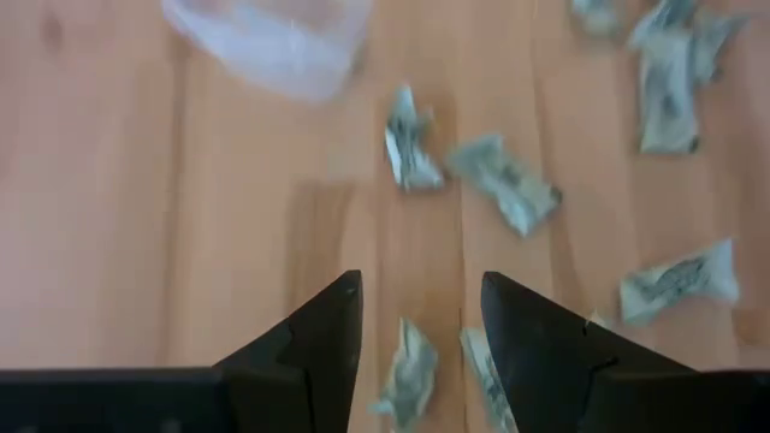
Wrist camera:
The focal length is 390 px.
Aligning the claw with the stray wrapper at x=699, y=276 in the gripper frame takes 0.139 metres to the right and 0.033 metres down.
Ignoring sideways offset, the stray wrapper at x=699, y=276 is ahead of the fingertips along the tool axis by 0.069 metres.
